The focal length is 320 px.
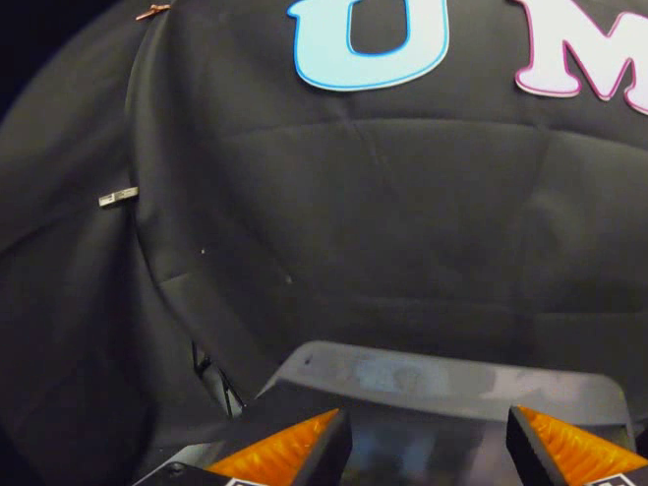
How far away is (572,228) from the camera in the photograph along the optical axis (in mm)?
230

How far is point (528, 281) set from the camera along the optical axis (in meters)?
0.281

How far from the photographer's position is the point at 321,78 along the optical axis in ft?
0.801

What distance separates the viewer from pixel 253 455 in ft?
0.308

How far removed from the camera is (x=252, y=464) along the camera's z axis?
87 millimetres

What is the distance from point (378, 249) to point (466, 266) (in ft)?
0.298

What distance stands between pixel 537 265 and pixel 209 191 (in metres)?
0.351

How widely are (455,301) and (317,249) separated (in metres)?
0.164

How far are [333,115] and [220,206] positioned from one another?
0.519 feet

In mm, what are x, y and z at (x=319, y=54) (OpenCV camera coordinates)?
(-22, -186, 235)

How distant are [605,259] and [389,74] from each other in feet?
0.949

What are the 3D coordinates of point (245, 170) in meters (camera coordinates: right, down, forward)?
(-0.081, -0.081, 0.304)

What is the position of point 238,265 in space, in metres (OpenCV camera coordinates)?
(-0.100, 0.026, 0.365)

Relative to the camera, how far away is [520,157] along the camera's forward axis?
0.691ft

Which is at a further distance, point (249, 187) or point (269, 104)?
point (249, 187)

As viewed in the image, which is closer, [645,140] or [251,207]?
[645,140]

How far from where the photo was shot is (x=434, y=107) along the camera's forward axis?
219 mm

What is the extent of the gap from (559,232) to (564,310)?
12.7 centimetres

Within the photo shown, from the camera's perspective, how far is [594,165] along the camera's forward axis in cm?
18.8

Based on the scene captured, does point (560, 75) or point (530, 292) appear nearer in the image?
point (560, 75)

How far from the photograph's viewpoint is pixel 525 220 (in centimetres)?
24.5
